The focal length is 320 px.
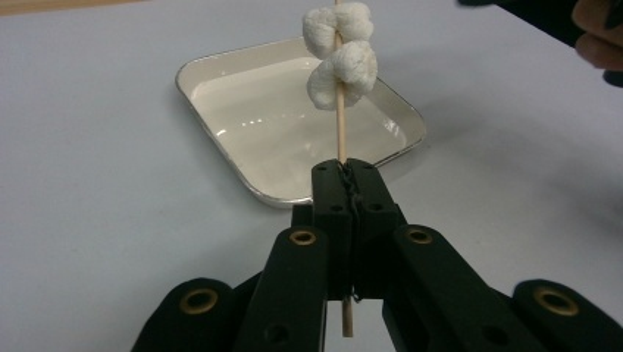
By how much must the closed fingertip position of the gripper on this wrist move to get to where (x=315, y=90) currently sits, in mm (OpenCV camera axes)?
(-8, -36, -8)

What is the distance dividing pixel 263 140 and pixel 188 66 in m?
0.083

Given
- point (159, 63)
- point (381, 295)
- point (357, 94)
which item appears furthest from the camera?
point (159, 63)

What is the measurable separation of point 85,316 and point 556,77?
1.583 feet

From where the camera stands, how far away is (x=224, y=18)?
12.87 inches

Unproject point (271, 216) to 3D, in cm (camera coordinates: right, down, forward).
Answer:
(-2.5, 2.4, 19.4)

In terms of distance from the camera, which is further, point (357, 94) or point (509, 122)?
point (509, 122)

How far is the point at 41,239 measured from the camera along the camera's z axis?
0.535 feet

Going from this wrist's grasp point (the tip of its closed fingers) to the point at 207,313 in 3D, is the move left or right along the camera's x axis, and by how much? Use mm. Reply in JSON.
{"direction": "left", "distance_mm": 28}

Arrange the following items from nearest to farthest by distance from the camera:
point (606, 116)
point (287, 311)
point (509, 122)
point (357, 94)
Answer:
point (287, 311)
point (357, 94)
point (509, 122)
point (606, 116)

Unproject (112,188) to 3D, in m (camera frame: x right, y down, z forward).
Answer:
(-0.118, 0.007, 0.188)

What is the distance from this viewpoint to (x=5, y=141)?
7.69 inches

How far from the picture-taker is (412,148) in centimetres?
25.1

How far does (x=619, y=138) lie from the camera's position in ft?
1.020

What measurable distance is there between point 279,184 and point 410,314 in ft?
0.491

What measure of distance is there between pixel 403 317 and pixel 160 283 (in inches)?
5.29

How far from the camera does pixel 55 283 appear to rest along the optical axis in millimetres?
151

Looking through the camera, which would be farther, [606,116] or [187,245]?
[606,116]

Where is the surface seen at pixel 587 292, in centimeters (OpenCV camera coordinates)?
(17.2, 7.3, 19.8)

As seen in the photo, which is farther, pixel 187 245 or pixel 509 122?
pixel 509 122

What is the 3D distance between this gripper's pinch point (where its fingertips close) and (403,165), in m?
0.140

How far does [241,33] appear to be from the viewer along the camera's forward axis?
0.316m

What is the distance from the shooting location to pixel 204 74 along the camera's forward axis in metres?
0.252

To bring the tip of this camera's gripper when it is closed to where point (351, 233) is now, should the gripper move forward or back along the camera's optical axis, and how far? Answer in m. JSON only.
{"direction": "back", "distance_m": 0.034}

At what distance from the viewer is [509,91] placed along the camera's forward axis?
331mm

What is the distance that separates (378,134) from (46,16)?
1.009ft

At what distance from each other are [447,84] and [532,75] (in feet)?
0.415
